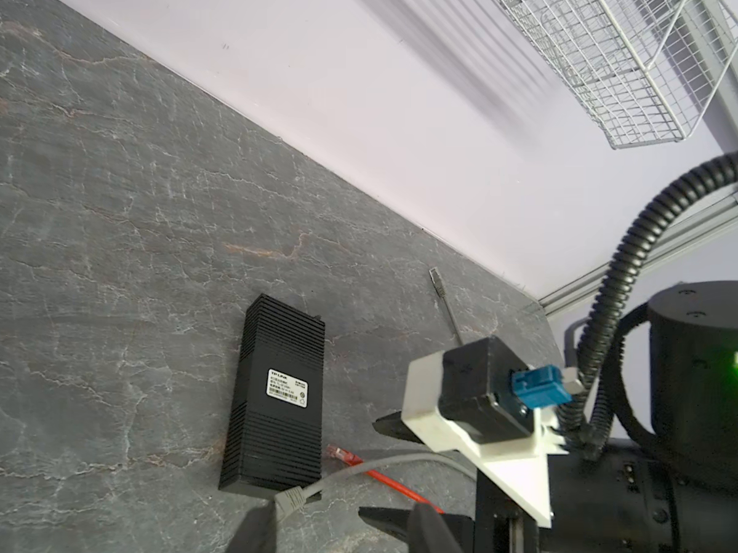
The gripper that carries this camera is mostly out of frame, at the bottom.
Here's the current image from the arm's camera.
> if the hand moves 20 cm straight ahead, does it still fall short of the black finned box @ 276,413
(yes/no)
No
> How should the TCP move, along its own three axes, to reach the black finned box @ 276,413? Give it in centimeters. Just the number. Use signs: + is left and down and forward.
+4.0, +12.1, +17.3
